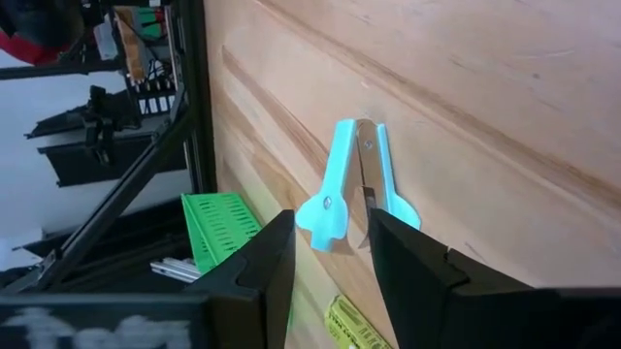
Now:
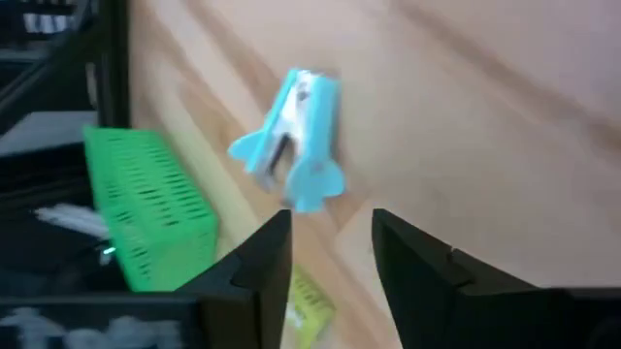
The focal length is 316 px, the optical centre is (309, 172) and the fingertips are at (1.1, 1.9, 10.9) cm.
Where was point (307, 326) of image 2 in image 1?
out of view
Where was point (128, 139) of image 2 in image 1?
[215, 201]
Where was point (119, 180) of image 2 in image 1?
[209, 237]
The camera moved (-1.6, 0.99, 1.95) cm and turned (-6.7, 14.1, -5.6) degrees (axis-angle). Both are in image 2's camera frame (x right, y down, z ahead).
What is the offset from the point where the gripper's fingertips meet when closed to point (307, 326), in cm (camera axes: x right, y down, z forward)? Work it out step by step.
In image 1: out of view, so can't triangulate
Depth ≈ 16.4 cm
Right of the camera = (x − centre x) × depth / focal length = (307 − 309) × 16.4 / 316 = -0.1 cm
Down from the camera = (y − centre y) × depth / focal length = (326 − 172) × 16.4 / 316 = 8.0 cm
From the fingertips = (right, down, depth) − fingertips = (-0.1, 8.0, 16.4) − (1.1, 1.9, 10.9) = (-1.2, 6.1, 5.5) cm
Would closing now pinch that exact spot? no
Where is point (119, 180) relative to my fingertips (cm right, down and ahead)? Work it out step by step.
In image 1: (209, 237)
Lens distortion: small
With the camera's turn undone = (209, 237) rotated by (6.7, -14.1, 5.6) degrees = (112, 189)
Shift in y = 189 − 180 = 9 px, too small to triangulate
Depth ≈ 23.2 cm
Right of the camera = (x − centre x) × depth / focal length = (119 − 309) × 23.2 / 316 = -13.9 cm
Down from the camera = (y − centre y) × depth / focal length = (180 − 172) × 23.2 / 316 = 0.6 cm
From the fingertips = (right, down, depth) − fingertips = (-13.9, 0.6, 23.2) − (1.1, 1.9, 10.9) = (-15.0, -1.3, 12.3) cm
Would closing now pinch that exact spot? no
